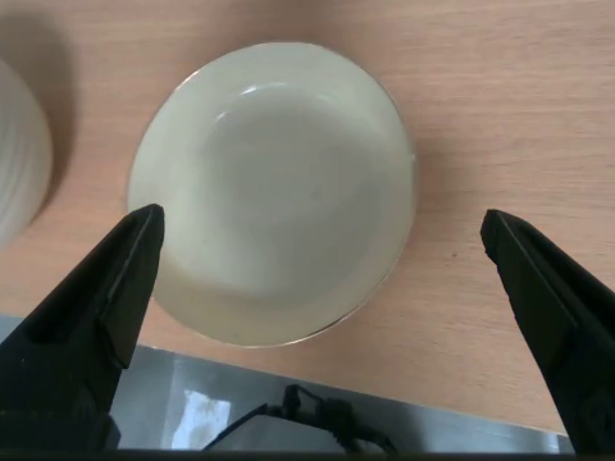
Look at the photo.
1. Find the depth of the point at 17,128.
[A] 22 cm
[B] 31 cm
[A] 22 cm
2. Find the depth of the dish @ 270,192.
[A] 45 cm
[B] 6 cm
[C] 23 cm
[D] 12 cm
[C] 23 cm
3. Find the depth of the point at 595,160.
[A] 12 cm
[B] 19 cm
[C] 32 cm
[D] 7 cm
[B] 19 cm
4. Find the depth of the point at 233,199.
[A] 7 cm
[B] 15 cm
[C] 23 cm
[D] 10 cm
[C] 23 cm
5. Find the depth of the point at 273,313.
[A] 21 cm
[B] 15 cm
[C] 7 cm
[D] 10 cm
[A] 21 cm
